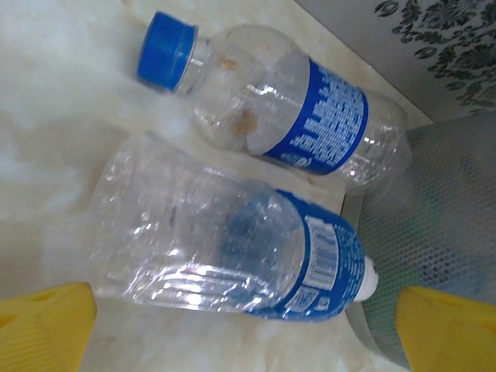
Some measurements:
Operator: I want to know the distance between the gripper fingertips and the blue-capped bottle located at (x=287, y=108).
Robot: 0.088 m
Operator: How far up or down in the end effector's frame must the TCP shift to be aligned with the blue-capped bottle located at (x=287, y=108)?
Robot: up by 0.043 m
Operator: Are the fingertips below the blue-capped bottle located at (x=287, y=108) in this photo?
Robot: yes
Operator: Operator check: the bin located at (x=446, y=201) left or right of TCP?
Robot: right
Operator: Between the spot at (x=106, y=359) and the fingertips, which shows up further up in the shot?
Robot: the fingertips
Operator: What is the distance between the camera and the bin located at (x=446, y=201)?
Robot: 0.180 m
